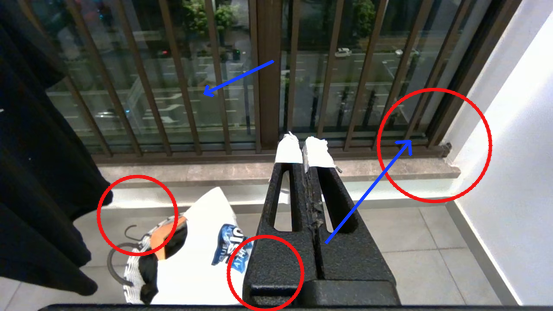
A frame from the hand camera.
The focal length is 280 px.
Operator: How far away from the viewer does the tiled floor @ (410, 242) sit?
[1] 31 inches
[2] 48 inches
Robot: 2
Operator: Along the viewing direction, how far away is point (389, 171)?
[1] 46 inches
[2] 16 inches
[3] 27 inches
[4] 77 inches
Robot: 1
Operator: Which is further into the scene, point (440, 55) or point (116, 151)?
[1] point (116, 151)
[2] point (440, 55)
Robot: 1
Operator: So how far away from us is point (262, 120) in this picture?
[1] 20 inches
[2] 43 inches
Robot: 2
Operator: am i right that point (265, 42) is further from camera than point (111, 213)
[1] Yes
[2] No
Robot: 2
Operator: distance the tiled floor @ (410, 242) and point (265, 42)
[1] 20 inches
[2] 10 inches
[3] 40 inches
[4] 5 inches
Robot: 3
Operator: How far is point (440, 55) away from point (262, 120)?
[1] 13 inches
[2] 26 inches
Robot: 2
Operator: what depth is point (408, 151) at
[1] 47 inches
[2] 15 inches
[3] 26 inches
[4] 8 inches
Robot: 1
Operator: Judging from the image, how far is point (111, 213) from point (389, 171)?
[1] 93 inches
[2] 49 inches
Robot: 2
